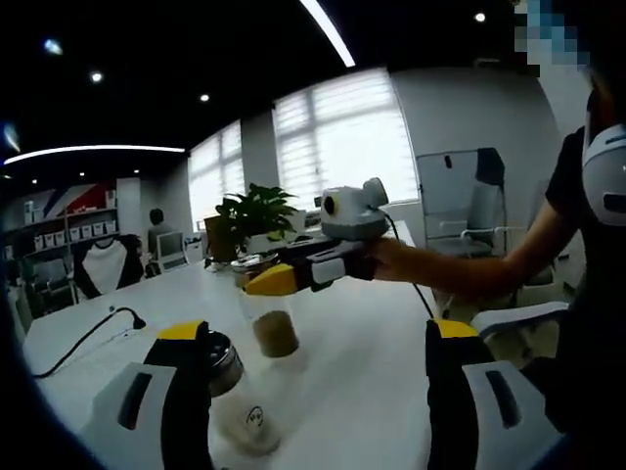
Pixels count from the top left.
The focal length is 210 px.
Which has the lower depth value, the spot at x=236, y=121 or the spot at x=211, y=195?

The spot at x=236, y=121

How much farther off is the spot at x=270, y=140 than the spot at x=475, y=194?

1.15 meters

How far off is the spot at x=430, y=195 from whoever took this picture?

1.73 meters

Camera-to-spot at x=440, y=115 range?

1.69 meters

From where this photo was taken, how far away is the spot at x=440, y=337?

0.08 meters

Please determine how far apart the spot at x=430, y=195 and the spot at x=440, y=115 are.

0.97 meters

Not the pixel distance, the real one: how far is the spot at x=270, y=140 from the spot at x=475, y=194?

2.61 meters

